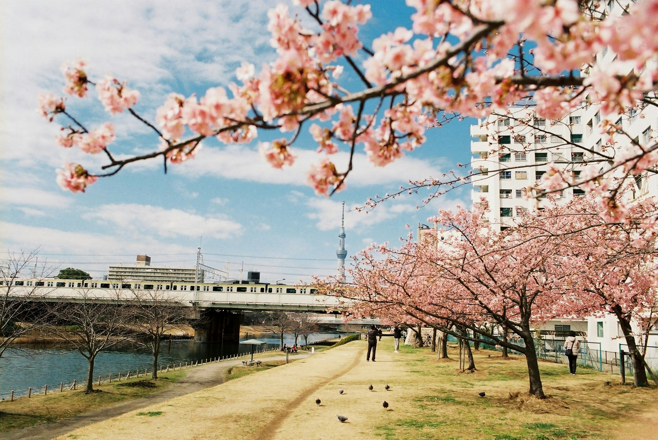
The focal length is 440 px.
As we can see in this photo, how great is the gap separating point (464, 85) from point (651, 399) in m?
13.0

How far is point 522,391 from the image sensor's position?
12.7 meters

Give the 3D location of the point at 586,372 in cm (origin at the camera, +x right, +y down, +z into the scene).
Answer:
(1092, 647, 1862)

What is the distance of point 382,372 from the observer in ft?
62.4

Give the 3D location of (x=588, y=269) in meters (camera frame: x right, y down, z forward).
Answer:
(5.06, 0.97, 8.57)

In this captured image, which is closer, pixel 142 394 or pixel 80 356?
pixel 142 394

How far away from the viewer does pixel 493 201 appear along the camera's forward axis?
4919cm

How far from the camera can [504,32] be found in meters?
2.28

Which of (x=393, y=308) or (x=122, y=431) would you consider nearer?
(x=122, y=431)

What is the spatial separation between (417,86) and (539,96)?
134cm

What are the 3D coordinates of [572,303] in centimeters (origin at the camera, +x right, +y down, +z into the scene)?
(830, 285, 1495)

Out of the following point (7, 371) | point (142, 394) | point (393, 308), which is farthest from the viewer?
point (7, 371)

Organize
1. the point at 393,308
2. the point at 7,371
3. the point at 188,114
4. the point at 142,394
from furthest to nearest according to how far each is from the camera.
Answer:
the point at 7,371, the point at 142,394, the point at 393,308, the point at 188,114

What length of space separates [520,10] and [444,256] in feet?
43.1

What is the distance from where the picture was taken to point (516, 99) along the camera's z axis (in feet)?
10.6

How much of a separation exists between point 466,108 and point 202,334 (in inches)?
2864

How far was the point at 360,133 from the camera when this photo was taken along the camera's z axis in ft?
10.8

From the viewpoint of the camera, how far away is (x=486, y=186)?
2082 inches

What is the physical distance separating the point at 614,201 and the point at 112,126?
4821mm

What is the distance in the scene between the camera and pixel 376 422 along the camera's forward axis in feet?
32.4

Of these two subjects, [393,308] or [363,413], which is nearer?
[363,413]

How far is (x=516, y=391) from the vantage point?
1297cm

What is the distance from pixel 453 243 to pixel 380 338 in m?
36.3
